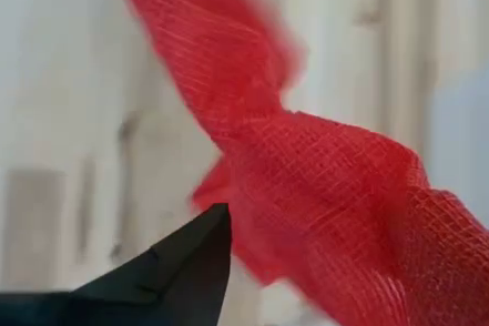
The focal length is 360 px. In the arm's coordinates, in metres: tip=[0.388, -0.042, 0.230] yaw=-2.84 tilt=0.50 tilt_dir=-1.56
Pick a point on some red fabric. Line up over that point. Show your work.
Red fabric: pixel (346, 227)
Where the gripper would land: (315, 222)
Gap right in the image ≈ 0.007 m
Gap up in the image ≈ -0.001 m
Image right, in the arm's axes = (cos(yaw), sin(yaw)) = (cos(-2.84), sin(-2.84)) = (-0.955, -0.297)
Image up, in the arm's axes = (-sin(yaw), cos(yaw)) = (0.297, -0.955)
Move = gap right × image right + gap up × image up = 0.007 × (-0.955, -0.297) + (-0.001) × (0.297, -0.955) = (-0.007, -0.001) m
New position = tip + move = (0.388, -0.042) + (-0.007, -0.001) = (0.381, -0.043) m
Distance to move = √((-0.007)² + (-0.001)²) = 0.007 m
Lined up before the move (within 0.02 m)? 0.007 < 0.02, so yes
